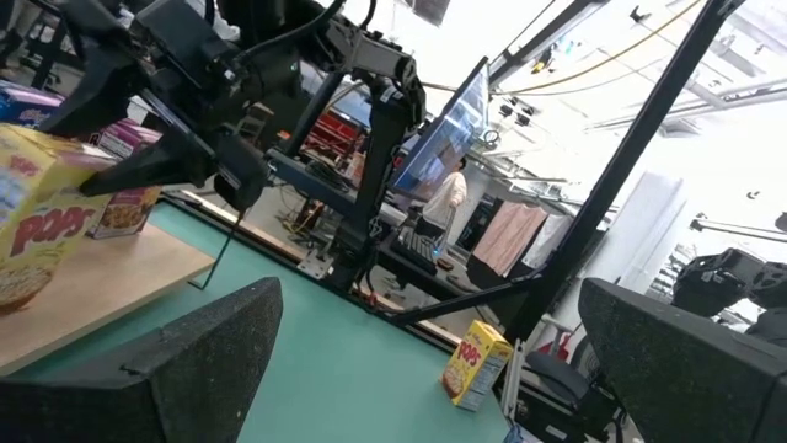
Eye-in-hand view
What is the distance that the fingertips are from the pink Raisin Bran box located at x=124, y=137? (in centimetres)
The pink Raisin Bran box located at x=124, y=137 is 44.4cm away.
